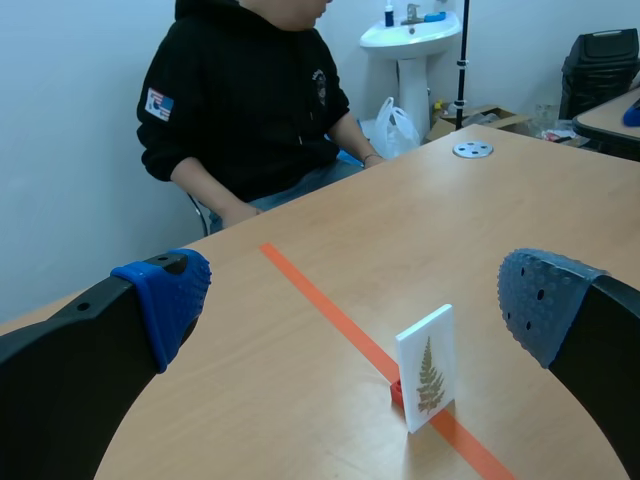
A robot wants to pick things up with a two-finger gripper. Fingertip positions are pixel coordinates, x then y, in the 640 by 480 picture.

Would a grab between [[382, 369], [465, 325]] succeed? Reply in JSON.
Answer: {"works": true}

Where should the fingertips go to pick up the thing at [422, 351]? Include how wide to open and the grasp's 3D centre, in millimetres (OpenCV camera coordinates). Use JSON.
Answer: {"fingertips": [[382, 375], [468, 323]], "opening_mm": 86, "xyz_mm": [82, 78, 307]}

